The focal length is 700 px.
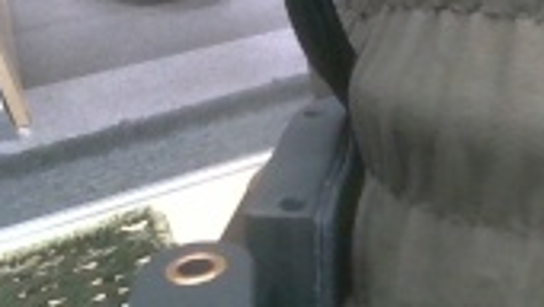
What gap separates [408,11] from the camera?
0.072m

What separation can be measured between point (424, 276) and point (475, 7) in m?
0.028

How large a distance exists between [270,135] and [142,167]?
0.848 feet

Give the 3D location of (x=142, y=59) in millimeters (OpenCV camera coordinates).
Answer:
(-292, -224, 1710)

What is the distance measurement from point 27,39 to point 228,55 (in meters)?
0.486

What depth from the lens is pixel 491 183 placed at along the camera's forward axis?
0.065 meters

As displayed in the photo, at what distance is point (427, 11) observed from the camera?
0.070 metres

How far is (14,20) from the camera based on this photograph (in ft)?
6.125

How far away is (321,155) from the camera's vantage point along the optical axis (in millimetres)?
88

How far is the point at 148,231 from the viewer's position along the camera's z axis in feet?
1.109

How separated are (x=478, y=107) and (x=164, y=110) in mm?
1531

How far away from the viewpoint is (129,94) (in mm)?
1617

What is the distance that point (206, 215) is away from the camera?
51.5 centimetres

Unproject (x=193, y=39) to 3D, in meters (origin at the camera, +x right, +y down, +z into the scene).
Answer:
(-0.182, -0.279, 1.757)

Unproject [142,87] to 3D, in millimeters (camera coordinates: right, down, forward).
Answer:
(-278, -149, 1634)

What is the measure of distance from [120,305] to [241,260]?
0.993 ft

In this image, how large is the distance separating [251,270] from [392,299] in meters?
0.015

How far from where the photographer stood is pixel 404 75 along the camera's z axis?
0.229 ft
